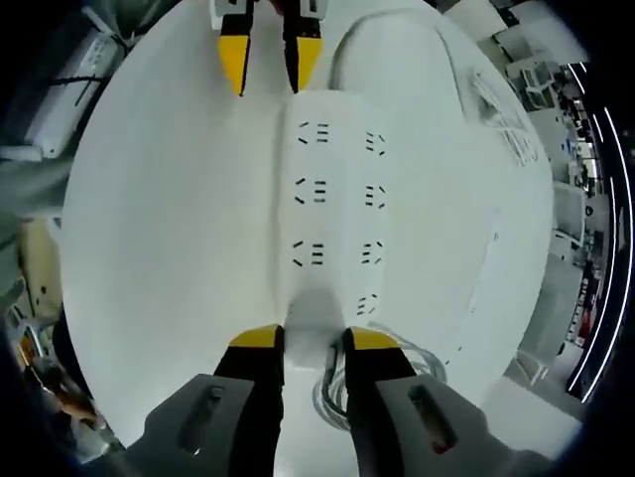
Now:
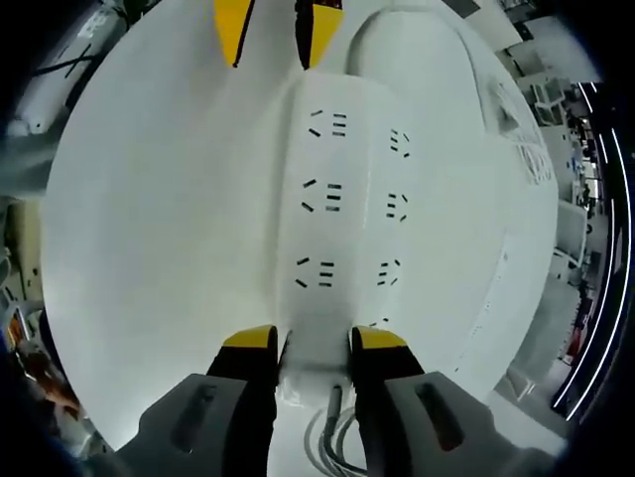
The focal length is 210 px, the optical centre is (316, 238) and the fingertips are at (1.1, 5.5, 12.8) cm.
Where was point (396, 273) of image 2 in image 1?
[379, 254]
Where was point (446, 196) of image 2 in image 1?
[426, 184]
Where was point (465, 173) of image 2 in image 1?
[444, 162]
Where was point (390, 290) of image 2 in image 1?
[375, 269]
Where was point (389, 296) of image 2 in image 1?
[374, 274]
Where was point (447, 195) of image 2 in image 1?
[427, 183]
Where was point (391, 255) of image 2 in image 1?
[373, 237]
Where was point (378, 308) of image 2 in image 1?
[365, 285]
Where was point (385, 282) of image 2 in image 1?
[369, 261]
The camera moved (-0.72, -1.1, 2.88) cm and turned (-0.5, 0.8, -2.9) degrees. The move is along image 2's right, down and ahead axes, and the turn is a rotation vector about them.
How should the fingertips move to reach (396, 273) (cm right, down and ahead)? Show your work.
Match in image 1: (379, 254)
Lens distortion: too large to triangulate
Depth ≈ 14.2 cm
Right of the camera ≈ 5.7 cm
Down from the camera ≈ 2.6 cm
From the fingertips = (right, down, depth) − fingertips = (5.7, 2.6, 14.2) − (1.1, 5.5, 12.8) = (4.6, -2.9, 1.4) cm
Between the fingers? no
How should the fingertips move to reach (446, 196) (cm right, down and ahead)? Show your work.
Match in image 1: (426, 184)
Lens distortion: too large to triangulate
Depth ≈ 17.6 cm
Right of the camera ≈ 12.9 cm
Down from the camera ≈ -4.1 cm
From the fingertips = (right, down, depth) − fingertips = (12.9, -4.1, 17.6) − (1.1, 5.5, 12.8) = (11.8, -9.6, 4.8) cm
Between the fingers? no
